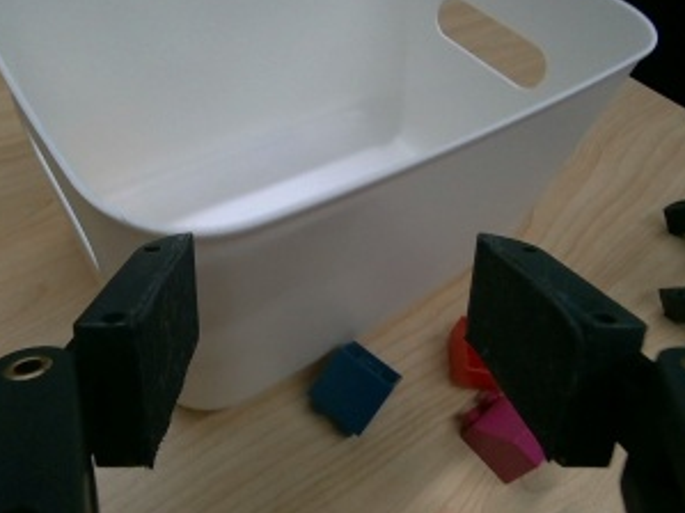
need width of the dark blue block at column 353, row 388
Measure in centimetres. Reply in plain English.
From the image, the width of the dark blue block at column 353, row 388 is estimated at 3.1 cm.
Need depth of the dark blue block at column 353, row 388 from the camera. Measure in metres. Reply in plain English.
The dark blue block at column 353, row 388 appears at a camera distance of 0.232 m.
